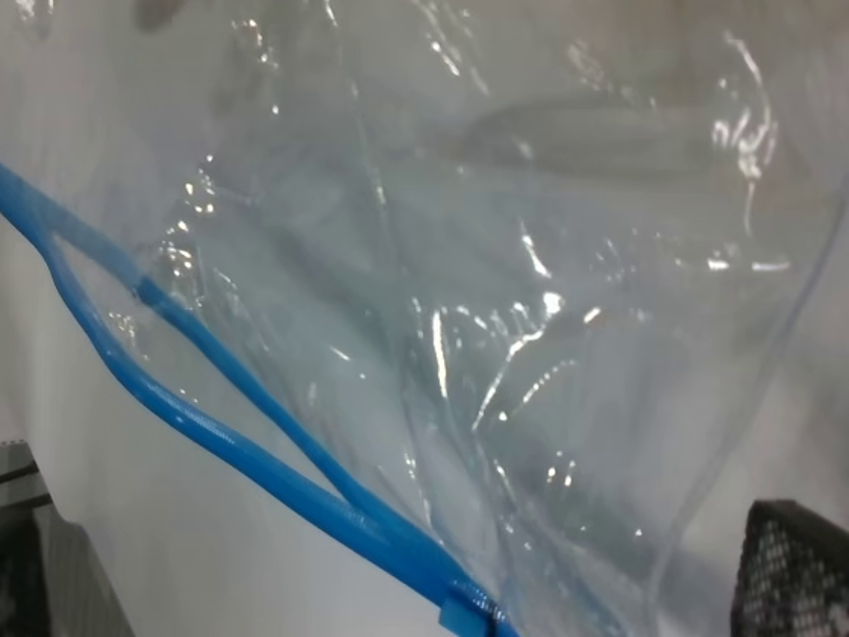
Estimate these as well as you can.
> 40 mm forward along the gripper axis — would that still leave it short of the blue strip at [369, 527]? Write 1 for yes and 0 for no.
1
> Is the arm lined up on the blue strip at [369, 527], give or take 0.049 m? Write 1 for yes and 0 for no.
1
